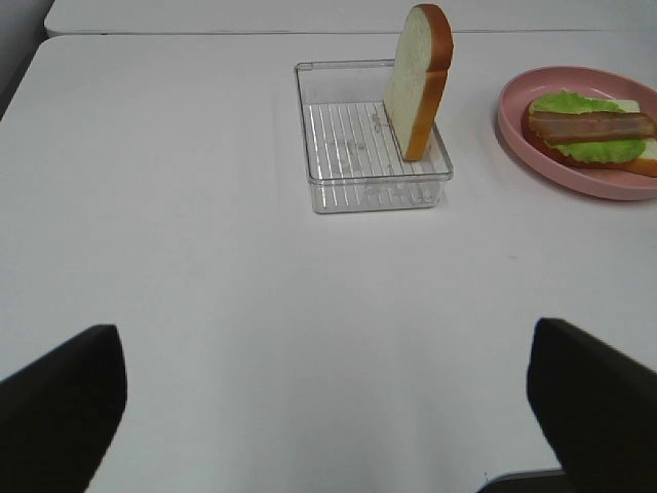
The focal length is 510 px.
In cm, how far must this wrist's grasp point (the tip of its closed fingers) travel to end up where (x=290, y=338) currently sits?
27.9

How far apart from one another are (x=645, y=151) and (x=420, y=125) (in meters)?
0.232

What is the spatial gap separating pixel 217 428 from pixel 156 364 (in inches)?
2.71

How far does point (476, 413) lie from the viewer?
1.175 feet

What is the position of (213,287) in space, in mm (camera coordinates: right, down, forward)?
(-94, 52, 422)

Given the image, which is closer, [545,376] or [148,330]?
[545,376]

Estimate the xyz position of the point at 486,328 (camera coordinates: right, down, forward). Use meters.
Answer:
(0.127, 0.083, 0.404)

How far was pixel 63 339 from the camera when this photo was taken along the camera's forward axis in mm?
386

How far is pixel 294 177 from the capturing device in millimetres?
512

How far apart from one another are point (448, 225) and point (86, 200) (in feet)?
1.117

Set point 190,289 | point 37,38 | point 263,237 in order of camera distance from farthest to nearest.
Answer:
point 37,38 → point 263,237 → point 190,289

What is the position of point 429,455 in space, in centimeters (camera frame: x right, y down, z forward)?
(6.8, 15.3, 33.9)

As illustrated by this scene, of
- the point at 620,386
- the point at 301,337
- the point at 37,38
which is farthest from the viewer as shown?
the point at 37,38

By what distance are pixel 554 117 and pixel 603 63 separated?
0.707ft

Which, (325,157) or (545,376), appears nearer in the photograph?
(545,376)

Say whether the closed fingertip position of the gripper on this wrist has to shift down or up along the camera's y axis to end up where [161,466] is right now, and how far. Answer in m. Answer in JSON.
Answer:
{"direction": "down", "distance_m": 0.124}

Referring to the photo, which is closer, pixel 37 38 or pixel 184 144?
pixel 184 144

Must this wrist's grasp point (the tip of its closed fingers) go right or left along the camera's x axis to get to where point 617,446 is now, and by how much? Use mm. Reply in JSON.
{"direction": "right", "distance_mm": 51}

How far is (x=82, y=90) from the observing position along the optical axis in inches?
23.44

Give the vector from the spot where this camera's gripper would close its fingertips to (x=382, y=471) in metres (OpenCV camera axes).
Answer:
(0.036, 0.129, 0.210)

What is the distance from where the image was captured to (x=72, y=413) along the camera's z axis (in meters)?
0.097

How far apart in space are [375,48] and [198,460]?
54.1 centimetres

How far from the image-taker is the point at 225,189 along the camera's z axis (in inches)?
19.55

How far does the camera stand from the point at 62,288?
41.6 cm

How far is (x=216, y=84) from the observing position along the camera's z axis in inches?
24.12

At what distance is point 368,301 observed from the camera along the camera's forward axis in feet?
1.367

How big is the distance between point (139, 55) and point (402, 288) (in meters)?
0.459
